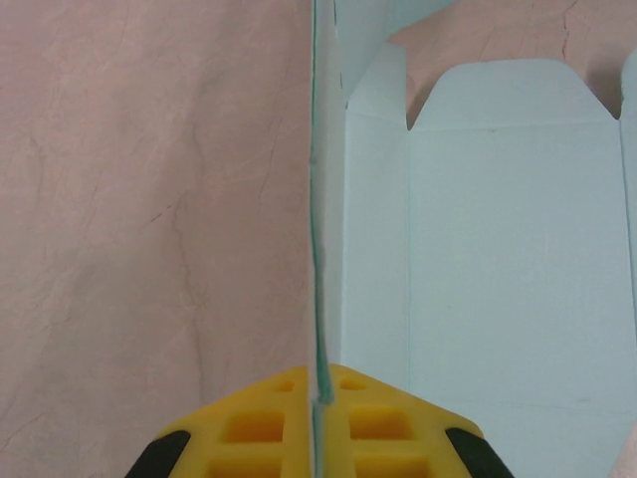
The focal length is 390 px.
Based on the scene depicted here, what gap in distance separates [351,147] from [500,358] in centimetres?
13.3

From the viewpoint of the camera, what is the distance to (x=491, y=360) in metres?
0.189

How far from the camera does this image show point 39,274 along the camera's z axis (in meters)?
0.275

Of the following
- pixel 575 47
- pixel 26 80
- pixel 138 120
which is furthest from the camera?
pixel 26 80

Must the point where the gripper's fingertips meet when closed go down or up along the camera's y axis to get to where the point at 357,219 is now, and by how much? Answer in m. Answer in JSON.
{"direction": "up", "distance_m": 0.046}

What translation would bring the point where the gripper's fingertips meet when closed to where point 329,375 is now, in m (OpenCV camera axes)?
(0.003, -0.006, -0.009)

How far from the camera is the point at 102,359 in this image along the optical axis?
248 mm

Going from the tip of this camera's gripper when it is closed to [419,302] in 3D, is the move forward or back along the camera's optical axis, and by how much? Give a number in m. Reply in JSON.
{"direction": "forward", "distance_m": 0.109}

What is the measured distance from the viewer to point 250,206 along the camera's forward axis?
0.244 metres

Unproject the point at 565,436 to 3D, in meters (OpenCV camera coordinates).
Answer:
(0.117, 0.091, 0.178)

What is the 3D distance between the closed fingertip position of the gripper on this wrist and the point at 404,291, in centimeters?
12.1

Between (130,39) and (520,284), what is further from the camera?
(130,39)

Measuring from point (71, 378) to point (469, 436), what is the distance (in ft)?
0.884

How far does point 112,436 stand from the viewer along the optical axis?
0.236 meters

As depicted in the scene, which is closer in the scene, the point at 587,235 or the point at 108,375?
the point at 587,235

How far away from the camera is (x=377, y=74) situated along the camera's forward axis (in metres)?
0.233

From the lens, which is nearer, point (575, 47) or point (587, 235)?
point (587, 235)

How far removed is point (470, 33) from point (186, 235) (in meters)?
0.213

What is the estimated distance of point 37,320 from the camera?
26.7 cm

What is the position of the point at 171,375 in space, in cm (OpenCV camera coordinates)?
(-8.5, 8.2, 23.4)

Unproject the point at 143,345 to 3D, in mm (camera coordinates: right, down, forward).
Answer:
(-106, 65, 243)

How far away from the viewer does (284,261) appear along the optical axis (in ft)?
0.758

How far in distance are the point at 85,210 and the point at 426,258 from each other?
9.24 inches

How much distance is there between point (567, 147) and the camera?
0.199 m

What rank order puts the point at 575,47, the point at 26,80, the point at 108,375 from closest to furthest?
1. the point at 575,47
2. the point at 108,375
3. the point at 26,80

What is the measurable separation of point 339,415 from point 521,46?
0.238 meters

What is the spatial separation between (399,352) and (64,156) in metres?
0.276
